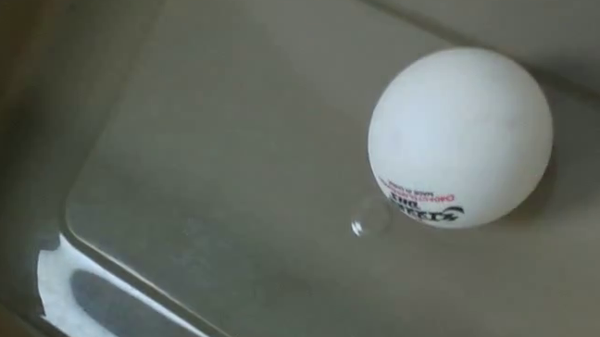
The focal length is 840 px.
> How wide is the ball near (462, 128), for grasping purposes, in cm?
3.7 cm.
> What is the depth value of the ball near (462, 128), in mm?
167 mm.
